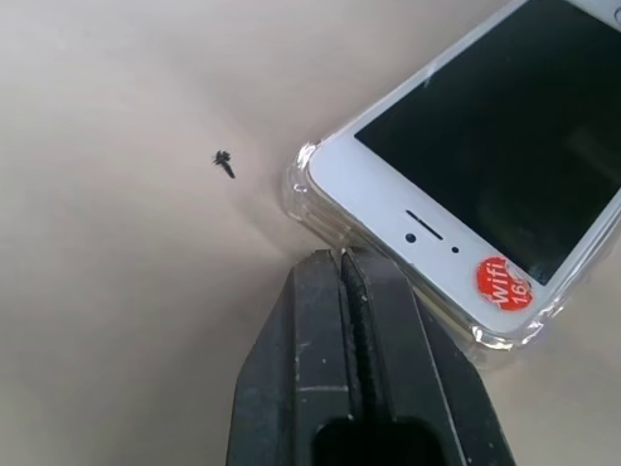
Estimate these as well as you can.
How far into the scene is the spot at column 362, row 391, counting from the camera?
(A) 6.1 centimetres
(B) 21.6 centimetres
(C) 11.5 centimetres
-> (A)
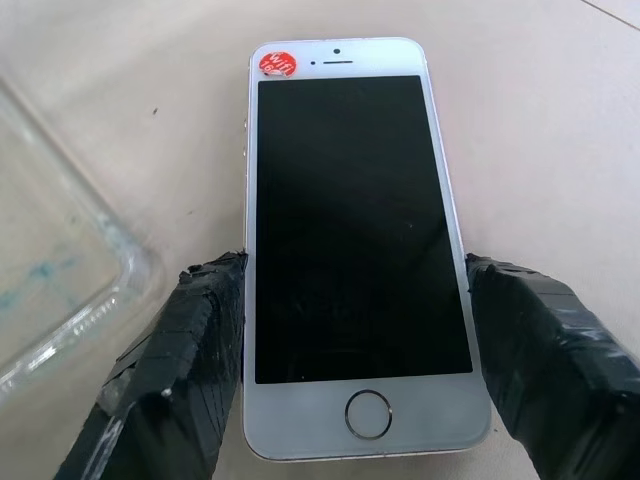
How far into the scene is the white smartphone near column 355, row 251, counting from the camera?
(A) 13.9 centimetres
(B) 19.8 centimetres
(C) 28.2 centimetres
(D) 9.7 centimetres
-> (D)
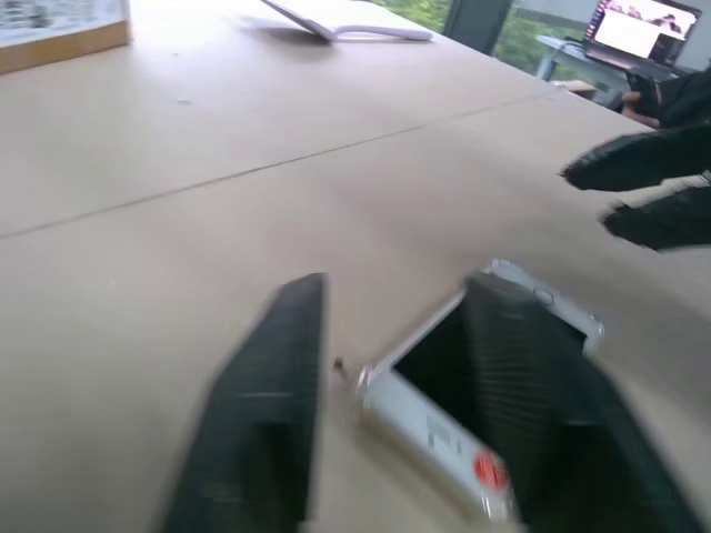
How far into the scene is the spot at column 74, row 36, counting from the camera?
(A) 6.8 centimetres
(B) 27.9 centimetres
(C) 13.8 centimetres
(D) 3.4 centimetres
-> (B)
